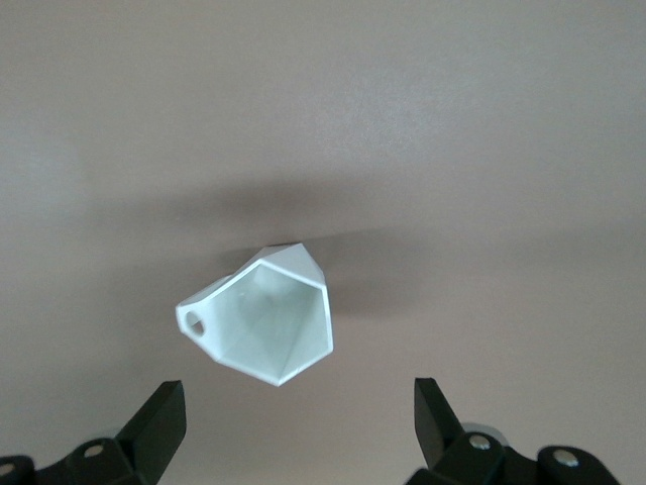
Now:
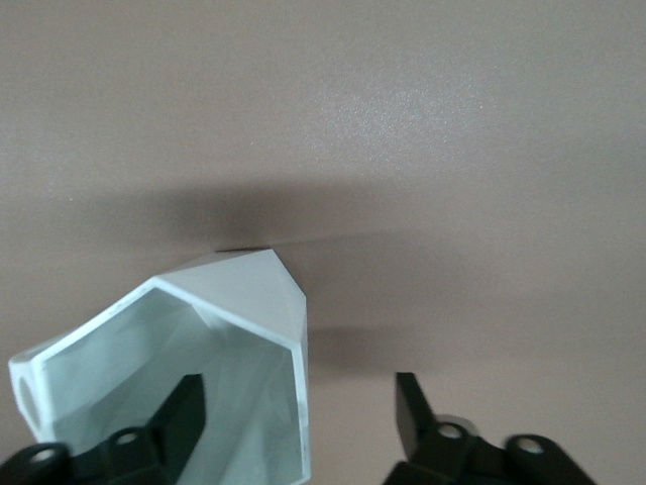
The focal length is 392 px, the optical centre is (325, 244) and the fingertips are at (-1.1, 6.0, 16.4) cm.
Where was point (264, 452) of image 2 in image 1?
[310, 342]
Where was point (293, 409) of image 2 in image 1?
[324, 319]
